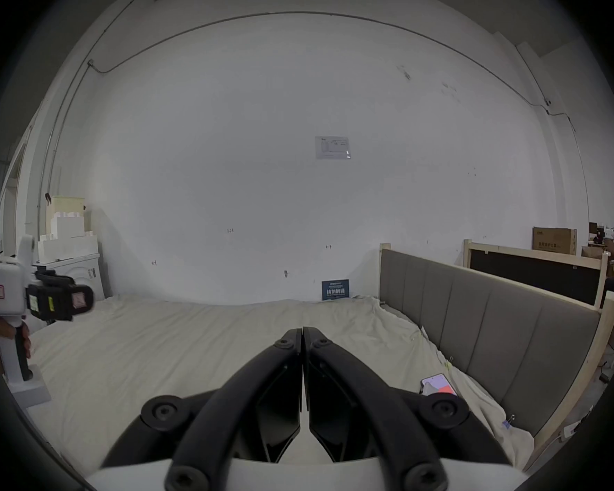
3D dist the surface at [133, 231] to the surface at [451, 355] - 1971 millimeters
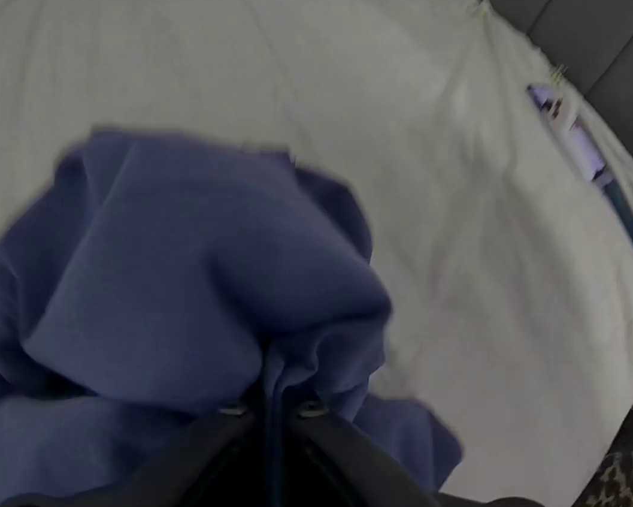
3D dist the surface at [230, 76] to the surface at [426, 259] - 214 millimeters
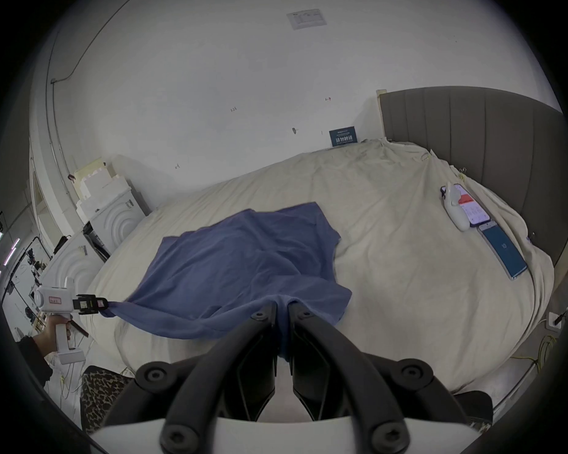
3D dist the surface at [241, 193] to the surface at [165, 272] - 489 millimeters
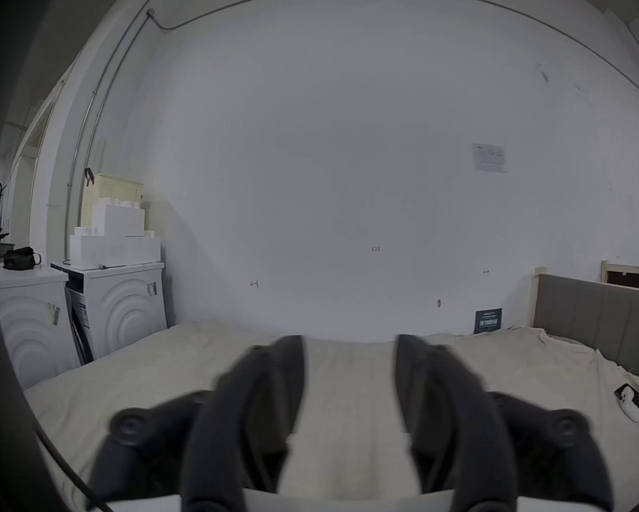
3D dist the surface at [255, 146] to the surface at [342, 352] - 1179 millimeters
